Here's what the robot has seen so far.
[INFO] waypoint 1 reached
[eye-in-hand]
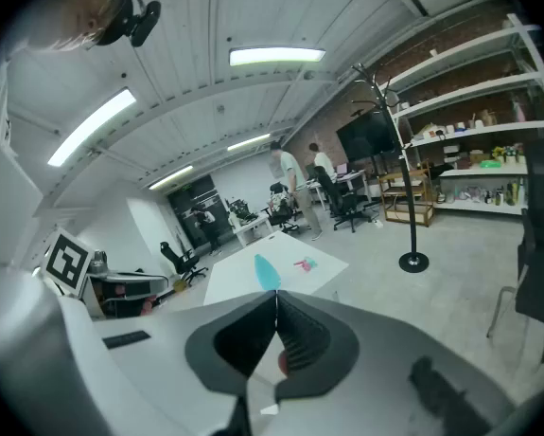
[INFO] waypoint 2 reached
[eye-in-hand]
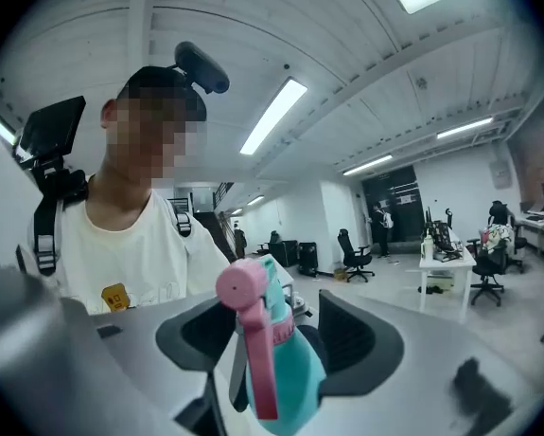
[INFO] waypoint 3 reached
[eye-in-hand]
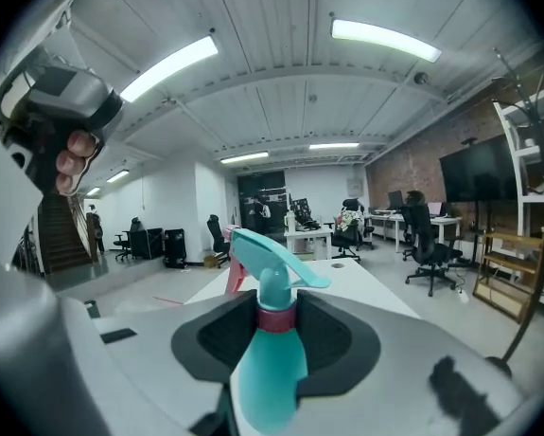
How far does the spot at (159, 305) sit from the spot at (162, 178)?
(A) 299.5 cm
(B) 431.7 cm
(A)
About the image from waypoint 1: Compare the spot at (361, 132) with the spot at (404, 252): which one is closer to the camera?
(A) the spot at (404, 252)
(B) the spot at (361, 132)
(A)
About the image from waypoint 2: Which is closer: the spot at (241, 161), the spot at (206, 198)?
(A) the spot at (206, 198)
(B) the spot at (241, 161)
(B)
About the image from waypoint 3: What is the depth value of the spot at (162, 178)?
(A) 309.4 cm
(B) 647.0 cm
(A)
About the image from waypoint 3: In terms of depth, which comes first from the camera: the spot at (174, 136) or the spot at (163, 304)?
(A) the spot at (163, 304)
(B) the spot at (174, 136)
(A)
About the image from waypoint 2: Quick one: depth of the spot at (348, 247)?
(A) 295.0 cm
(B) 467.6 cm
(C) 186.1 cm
(A)
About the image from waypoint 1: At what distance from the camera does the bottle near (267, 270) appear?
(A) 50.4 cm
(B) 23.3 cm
(A)
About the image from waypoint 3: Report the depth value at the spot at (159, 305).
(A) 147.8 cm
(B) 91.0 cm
(A)
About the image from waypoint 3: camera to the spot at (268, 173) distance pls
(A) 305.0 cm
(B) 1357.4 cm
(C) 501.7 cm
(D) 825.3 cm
(C)
